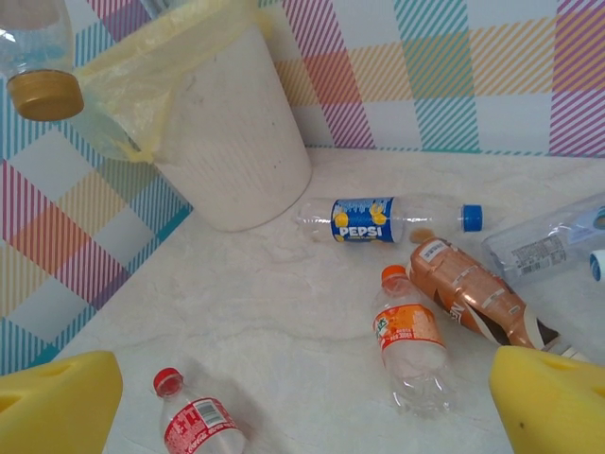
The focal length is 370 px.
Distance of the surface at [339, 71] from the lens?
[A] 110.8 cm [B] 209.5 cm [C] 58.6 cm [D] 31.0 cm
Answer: C
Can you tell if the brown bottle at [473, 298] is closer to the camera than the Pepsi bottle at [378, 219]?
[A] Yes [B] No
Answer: A
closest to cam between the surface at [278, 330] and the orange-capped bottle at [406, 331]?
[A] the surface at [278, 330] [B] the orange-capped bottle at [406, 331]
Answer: B
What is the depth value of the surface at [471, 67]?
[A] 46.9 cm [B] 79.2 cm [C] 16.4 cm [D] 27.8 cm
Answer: A
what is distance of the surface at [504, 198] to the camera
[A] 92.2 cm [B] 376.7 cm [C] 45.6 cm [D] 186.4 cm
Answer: C
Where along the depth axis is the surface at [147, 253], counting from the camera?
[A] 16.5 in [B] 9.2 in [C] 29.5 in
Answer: C
